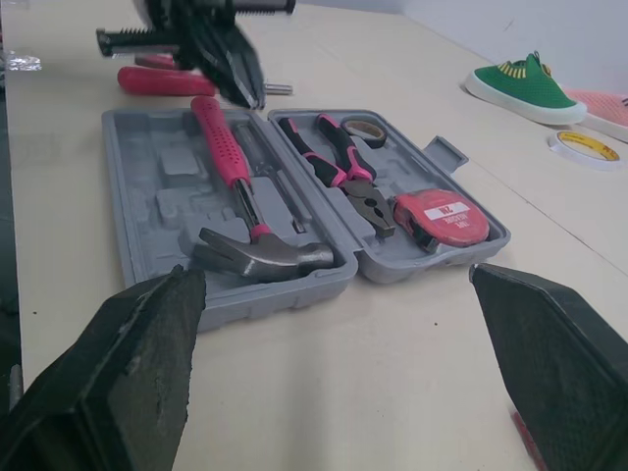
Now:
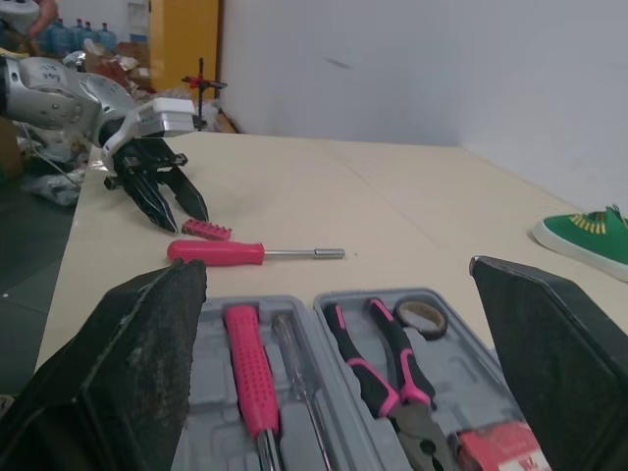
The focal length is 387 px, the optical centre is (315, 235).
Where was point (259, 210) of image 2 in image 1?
hidden
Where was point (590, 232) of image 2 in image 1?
[512, 77]
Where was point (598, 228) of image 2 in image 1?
[519, 73]
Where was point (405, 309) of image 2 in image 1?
[350, 126]
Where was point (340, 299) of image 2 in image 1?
[292, 116]
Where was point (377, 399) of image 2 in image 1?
[329, 176]
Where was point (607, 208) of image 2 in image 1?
[529, 55]
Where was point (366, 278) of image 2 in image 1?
[314, 108]
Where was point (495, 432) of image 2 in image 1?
[422, 193]
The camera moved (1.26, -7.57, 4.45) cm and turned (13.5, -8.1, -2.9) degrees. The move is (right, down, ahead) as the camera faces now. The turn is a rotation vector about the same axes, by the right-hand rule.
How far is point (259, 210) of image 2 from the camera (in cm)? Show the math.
Same point in image 1: hidden, so can't triangulate
Depth by eye ≈ 45.7 cm
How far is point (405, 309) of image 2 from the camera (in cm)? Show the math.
Same point in image 1: (350, 126)
Lens distortion: small
With the camera's turn undone = (350, 126) rotated by (-13.5, 8.1, 2.9) degrees = (407, 222)
Disparity in y = 222 − 309 = -87 px
Pixels from centre = 222 − 235 = -13 px
Depth = (focal length × move down − pixels from centre × move ahead) ÷ disparity = (387 × (-7.57) − (-13) × 4.45) ÷ (-87) = (-2929.59 − (-57.85)) ÷ (-87) = -2871.74 ÷ (-87) = 33.0 cm
